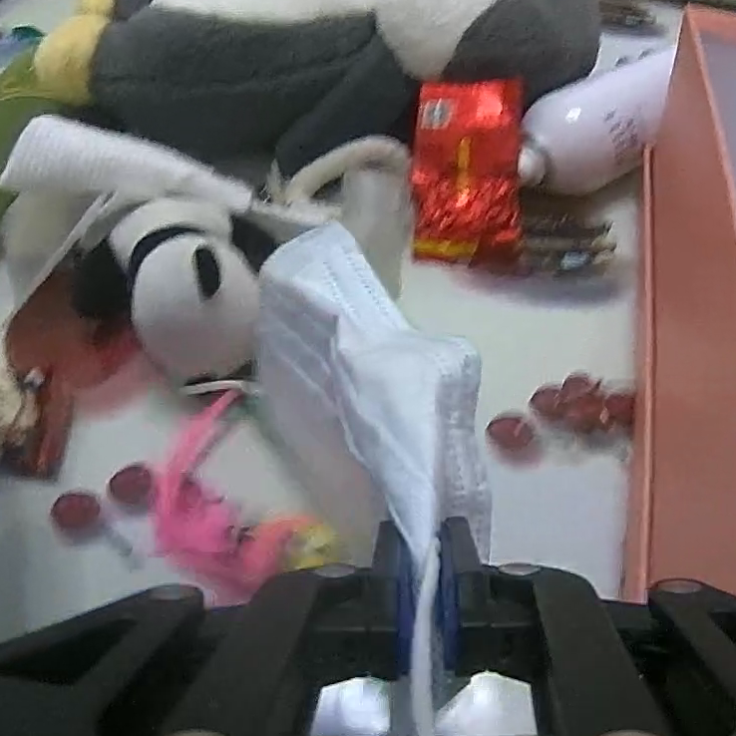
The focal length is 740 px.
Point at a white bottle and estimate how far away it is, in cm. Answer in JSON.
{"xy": [588, 133], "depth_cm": 37.0}
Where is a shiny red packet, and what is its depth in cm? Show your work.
Pixel: (466, 137)
Edges: (412, 171), (517, 171)
Apparent size = 517 - 412 = 105 px
True size ≈ 5.4 cm
Depth = focal length * true size / apparent size = 740 * 5.4 / 105 = 38.1 cm
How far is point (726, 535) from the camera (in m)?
0.164
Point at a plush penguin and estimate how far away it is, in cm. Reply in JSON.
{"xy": [239, 47], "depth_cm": 34.2}
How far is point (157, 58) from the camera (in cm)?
33.4
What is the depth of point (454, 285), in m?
0.356
